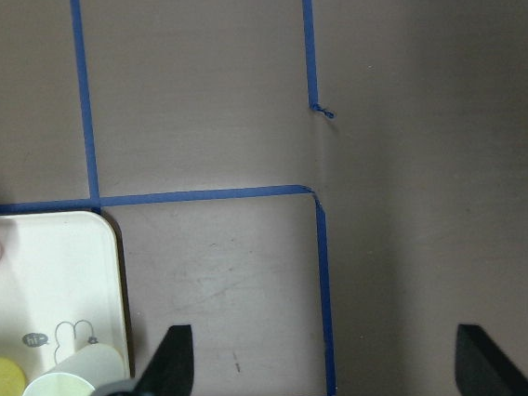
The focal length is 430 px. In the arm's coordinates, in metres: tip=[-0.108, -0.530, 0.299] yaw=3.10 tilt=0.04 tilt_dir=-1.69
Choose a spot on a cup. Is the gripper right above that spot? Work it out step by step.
Cup: at (95, 366)
Going straight down, the gripper lands at: (306, 212)
Error right in the picture: about -0.212 m
Error up in the picture: about -0.145 m
Picture right, in the arm's axes = (cos(yaw), sin(yaw)) = (cos(3.10), sin(3.10)) = (-0.999, 0.042)
Picture up, in the arm's axes = (-sin(yaw), cos(yaw)) = (-0.042, -0.999)
Move = error right * picture right + error up * picture up = -0.212 * (-0.999, 0.042) + (-0.145) * (-0.042, -0.999) = (0.218, 0.136) m
Goal = tip + move = (-0.108, -0.530) + (0.218, 0.136) = (0.110, -0.394) m
Length of the move = sqrt(0.218^2 + 0.136^2) = 0.257 m
Lined up (within 0.02 m)? 0.257 >= 0.02, so no
